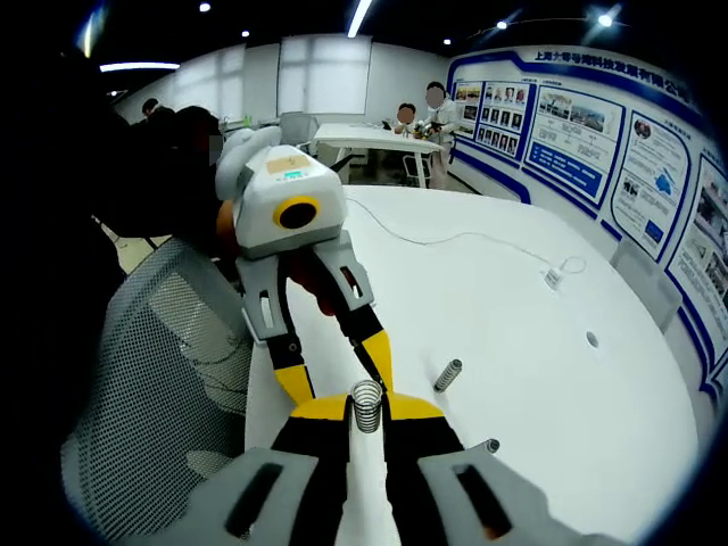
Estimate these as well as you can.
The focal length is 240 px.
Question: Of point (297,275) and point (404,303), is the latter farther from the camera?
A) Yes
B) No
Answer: A

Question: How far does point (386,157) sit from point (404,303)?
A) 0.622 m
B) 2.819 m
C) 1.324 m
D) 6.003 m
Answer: B

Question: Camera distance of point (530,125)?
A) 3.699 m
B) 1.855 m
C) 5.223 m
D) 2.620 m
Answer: B

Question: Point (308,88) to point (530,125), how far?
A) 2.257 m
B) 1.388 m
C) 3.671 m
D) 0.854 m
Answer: C

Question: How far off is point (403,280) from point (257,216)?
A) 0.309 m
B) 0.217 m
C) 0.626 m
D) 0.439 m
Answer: A

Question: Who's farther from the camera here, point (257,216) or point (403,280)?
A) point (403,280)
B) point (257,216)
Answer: A

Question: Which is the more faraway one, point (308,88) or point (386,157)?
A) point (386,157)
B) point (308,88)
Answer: B

